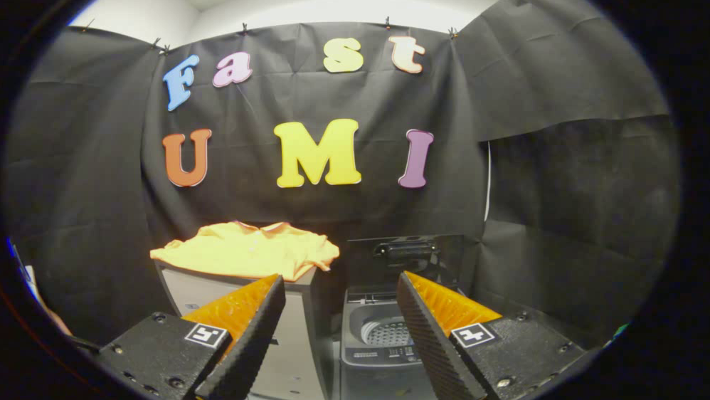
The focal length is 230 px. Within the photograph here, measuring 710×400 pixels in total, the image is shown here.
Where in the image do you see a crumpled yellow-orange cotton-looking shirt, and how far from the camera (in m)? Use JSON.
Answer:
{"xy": [246, 249], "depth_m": 0.485}

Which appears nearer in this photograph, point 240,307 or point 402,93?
point 240,307

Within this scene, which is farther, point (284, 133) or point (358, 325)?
point (284, 133)

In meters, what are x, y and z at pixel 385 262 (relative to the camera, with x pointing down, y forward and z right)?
(0.204, 0.621, 0.086)

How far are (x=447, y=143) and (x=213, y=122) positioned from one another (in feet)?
3.55

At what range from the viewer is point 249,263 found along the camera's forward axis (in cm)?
41.2

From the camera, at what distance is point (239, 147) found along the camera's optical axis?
0.89 meters

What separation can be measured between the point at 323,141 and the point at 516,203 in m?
0.83

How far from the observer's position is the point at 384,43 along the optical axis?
84.8cm

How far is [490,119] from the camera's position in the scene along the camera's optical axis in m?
0.74

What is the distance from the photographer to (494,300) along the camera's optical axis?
2.621ft

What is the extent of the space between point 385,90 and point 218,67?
844mm

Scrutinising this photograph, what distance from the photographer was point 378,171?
3.151 feet

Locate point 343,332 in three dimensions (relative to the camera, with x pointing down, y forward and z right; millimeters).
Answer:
(409, 518, -25)

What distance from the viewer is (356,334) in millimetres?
514

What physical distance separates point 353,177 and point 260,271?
64.6cm

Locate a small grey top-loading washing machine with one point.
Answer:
(381, 374)

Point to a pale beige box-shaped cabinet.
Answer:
(292,356)

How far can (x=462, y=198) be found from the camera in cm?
97.6
